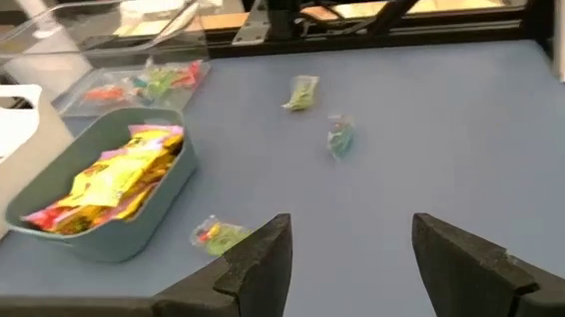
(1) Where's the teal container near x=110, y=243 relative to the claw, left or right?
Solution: left
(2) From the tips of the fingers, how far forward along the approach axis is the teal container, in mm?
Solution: 129 millimetres
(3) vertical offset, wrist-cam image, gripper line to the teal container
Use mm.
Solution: 83 millimetres down
